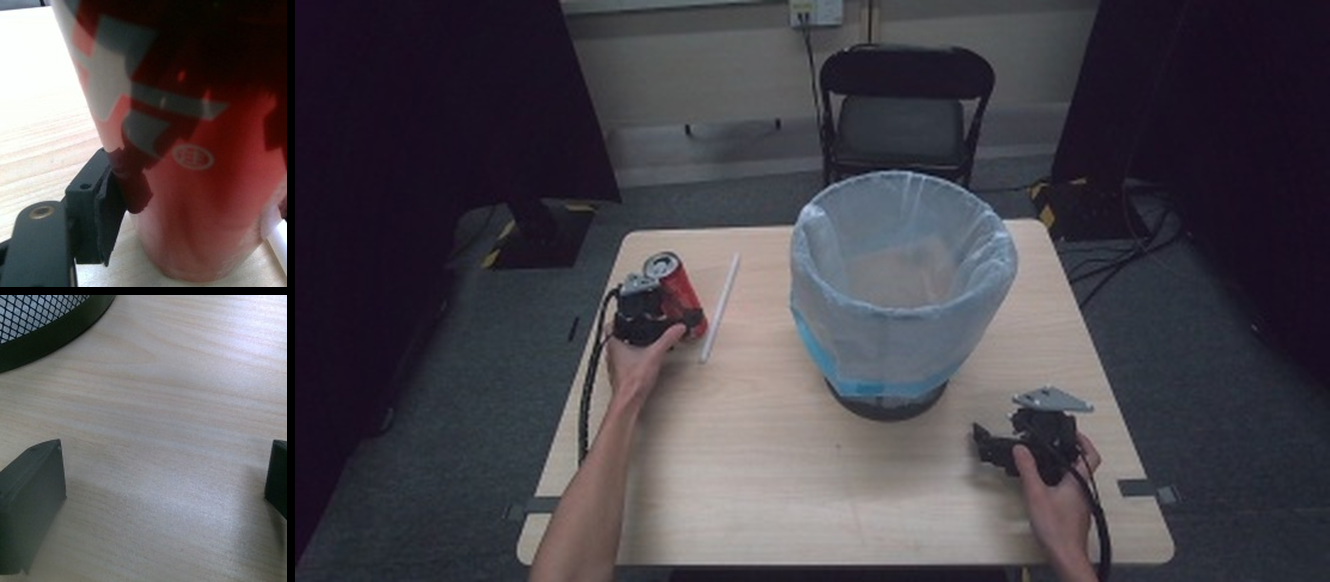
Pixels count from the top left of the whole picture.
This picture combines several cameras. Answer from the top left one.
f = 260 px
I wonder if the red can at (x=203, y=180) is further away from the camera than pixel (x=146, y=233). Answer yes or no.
No
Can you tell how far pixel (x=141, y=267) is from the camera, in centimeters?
Close to 11.9 centimeters.
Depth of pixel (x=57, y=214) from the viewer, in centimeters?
About 6.6 centimeters.
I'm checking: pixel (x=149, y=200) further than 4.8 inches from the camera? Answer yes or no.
No
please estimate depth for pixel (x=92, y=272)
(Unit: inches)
4.7 inches.
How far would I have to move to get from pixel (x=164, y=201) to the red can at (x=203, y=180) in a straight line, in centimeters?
The distance is about 1.4 centimeters.
